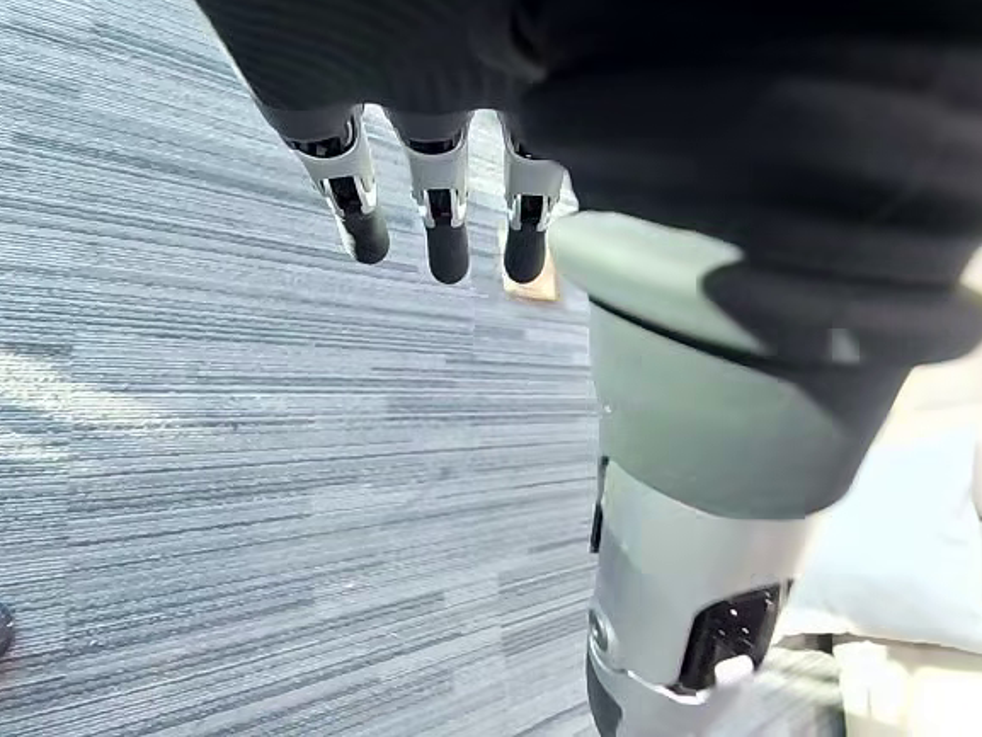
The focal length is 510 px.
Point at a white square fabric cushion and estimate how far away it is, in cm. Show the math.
Position in the image: (894, 571)
Edges: (894, 638), (914, 440)
Apparent size = √((914 - 894)² + (638 - 440)²) = 199 px
Actual size ≈ 36.4 cm
Depth = focal length × actual size / apparent size = 510 × 36.4 / 199 = 93.3 cm
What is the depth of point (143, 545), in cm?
53.1
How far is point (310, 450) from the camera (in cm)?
63.8
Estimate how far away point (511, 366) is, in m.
0.821
